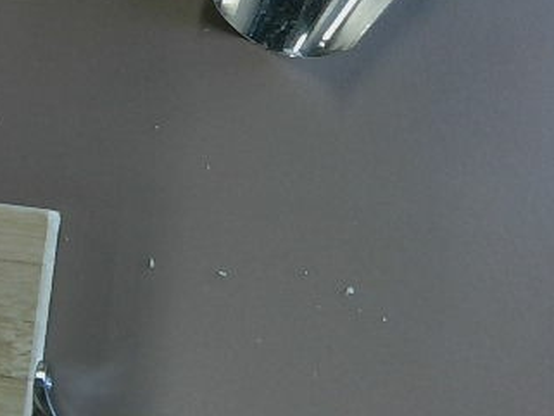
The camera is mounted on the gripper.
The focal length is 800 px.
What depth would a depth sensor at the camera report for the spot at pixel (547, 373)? 33.8 cm
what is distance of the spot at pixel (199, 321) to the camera 32.9 cm
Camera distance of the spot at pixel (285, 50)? 31.6 cm
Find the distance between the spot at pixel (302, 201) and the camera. 32.9 cm
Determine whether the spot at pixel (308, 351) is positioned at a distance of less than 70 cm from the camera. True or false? True
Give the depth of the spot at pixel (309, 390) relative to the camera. 33.3 cm
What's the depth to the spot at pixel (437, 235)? 33.3 cm
